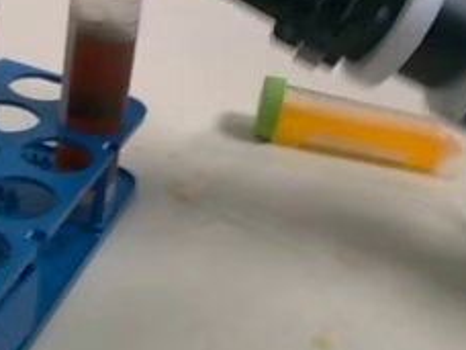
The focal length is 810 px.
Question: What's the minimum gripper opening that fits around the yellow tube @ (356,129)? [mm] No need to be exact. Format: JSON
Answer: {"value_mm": 29}

